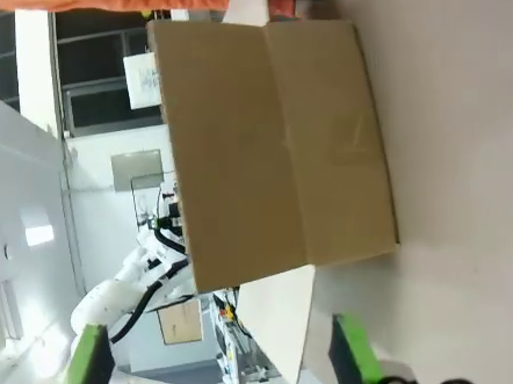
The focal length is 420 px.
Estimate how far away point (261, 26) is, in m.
0.393
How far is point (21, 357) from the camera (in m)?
3.180
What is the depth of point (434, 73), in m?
0.300
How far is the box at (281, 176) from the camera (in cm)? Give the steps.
Physical size ~ 23.8 cm
Opposite edges: (254, 26), (298, 266)
Apparent size = sqrt((298 - 254)**2 + (266 - 26)**2) = 244 px
Depth = focal length * physical size / apparent size = 420 * 23.8 / 244 = 41.0 cm
